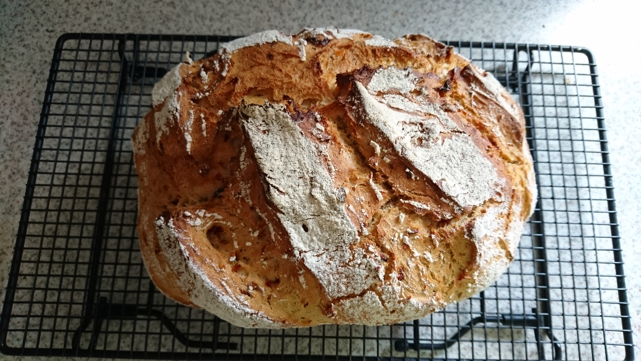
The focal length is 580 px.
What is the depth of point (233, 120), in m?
0.368
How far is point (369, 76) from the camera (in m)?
0.381
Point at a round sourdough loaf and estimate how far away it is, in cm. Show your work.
Pixel: (330, 179)
Opposite edges: (141, 189), (532, 169)
Size in the image = √((532 - 141)² + (189 - 169)²) = 392 px
Actual size ≈ 25.0 cm
Depth = focal length × actual size / size in the image = 580 × 25.0 / 392 = 37.0 cm
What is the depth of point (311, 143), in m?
0.360
